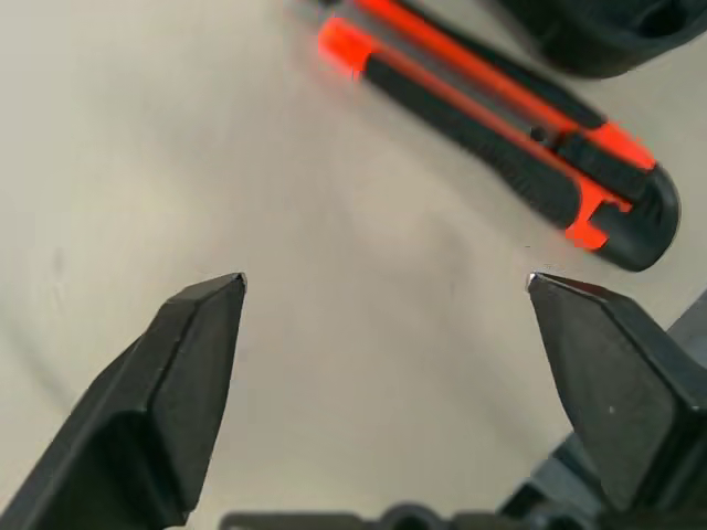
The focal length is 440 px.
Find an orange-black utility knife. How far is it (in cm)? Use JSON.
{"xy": [598, 184], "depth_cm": 14.2}
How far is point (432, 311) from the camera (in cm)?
14.5
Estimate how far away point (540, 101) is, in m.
0.141
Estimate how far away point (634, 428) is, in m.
0.066
